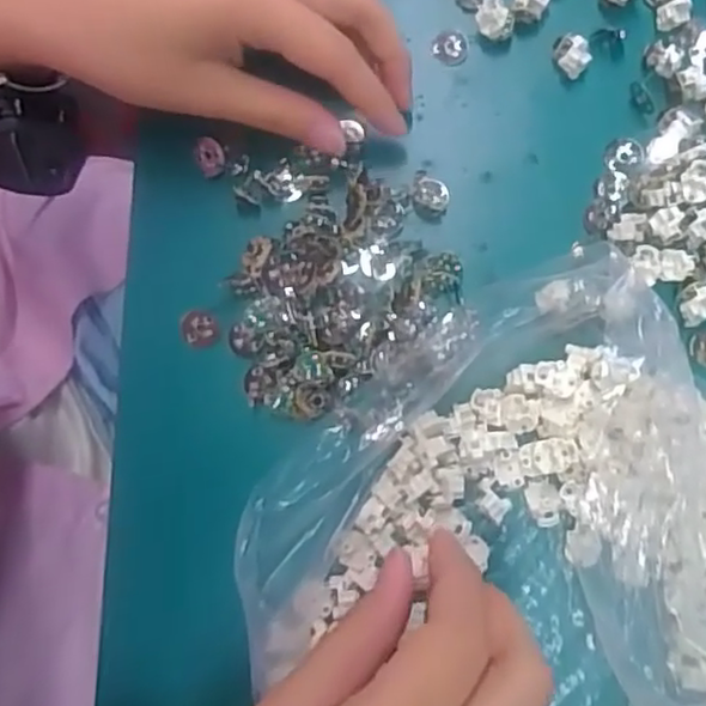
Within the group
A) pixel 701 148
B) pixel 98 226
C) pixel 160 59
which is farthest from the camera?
pixel 98 226

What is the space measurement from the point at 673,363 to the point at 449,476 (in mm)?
96

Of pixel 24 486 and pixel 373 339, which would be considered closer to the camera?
pixel 373 339

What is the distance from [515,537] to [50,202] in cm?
31.6

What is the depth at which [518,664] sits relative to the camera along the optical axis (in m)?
0.219

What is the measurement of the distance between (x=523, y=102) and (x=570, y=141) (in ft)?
0.086

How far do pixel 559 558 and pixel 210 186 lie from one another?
0.201m

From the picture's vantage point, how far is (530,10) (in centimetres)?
31.2

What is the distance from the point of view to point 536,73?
32.2 cm

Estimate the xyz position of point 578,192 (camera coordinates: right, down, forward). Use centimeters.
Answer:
(9.4, -6.7, 31.3)

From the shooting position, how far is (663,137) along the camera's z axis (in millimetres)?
300

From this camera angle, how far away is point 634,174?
304mm

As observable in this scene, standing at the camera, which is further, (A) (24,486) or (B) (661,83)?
(A) (24,486)

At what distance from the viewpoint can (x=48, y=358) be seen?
16.56 inches

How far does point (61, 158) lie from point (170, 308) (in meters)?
0.072

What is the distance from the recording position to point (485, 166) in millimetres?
317

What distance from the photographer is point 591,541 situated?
11.38 inches

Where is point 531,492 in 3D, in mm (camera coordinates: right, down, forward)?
(67, 51, 295)

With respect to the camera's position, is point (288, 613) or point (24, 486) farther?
point (24, 486)

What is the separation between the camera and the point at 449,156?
12.54 inches

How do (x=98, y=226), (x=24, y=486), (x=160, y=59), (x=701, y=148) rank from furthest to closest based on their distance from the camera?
(x=98, y=226) > (x=24, y=486) > (x=701, y=148) > (x=160, y=59)

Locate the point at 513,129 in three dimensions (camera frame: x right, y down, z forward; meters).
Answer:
(0.069, -0.095, 0.318)

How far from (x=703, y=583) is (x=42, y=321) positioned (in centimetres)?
33.8
